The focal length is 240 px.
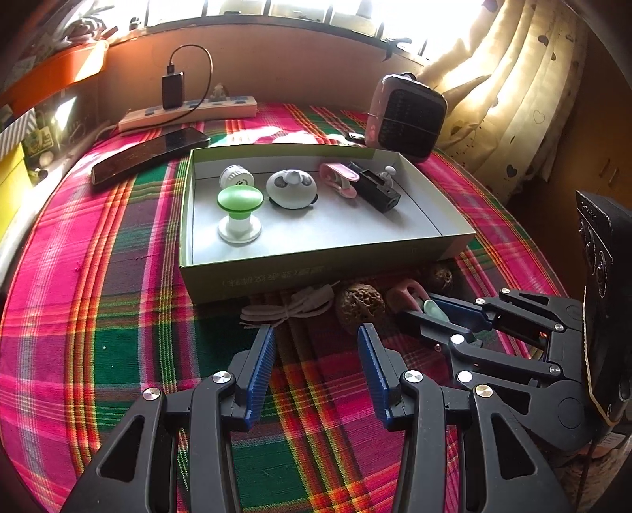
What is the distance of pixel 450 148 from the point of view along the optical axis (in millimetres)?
657

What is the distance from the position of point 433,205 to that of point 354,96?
1.483 ft

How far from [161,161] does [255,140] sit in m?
0.128

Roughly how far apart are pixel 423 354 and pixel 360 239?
0.106m

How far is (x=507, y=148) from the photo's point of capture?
23.26 inches

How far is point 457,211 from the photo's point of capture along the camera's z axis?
209 millimetres

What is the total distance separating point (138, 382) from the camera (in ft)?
0.326

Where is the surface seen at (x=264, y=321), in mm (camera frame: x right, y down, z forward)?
(-31, 32, 141)

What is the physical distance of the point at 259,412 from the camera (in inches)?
3.01

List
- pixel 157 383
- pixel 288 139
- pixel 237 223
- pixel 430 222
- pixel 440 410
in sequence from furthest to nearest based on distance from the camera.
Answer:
pixel 288 139, pixel 430 222, pixel 237 223, pixel 157 383, pixel 440 410

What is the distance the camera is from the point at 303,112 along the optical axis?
0.427 metres

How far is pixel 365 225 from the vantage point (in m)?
0.217

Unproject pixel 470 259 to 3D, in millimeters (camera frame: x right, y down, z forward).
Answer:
(168, -10, 228)

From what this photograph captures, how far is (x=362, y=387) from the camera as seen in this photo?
128 mm

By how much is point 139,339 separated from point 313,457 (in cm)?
12.0

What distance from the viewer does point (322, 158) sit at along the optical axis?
24.7cm

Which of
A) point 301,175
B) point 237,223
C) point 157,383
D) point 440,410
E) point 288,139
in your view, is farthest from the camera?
point 288,139

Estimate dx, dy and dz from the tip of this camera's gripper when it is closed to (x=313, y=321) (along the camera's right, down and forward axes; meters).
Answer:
(-0.001, -0.002, 0.019)

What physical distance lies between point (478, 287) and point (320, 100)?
539mm

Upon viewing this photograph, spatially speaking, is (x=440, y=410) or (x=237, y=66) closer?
(x=440, y=410)

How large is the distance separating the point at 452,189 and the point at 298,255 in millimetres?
328

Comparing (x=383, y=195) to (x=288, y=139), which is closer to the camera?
(x=383, y=195)

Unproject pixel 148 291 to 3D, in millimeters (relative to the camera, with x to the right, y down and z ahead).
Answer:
(-113, 15, 135)

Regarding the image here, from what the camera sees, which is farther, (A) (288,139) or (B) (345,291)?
(A) (288,139)

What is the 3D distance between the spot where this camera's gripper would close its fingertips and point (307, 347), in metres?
0.015

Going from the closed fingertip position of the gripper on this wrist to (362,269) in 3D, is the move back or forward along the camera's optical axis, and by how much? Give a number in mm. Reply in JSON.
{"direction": "forward", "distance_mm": 39}

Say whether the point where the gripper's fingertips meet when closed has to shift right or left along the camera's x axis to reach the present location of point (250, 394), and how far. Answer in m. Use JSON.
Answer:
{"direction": "left", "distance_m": 0.022}
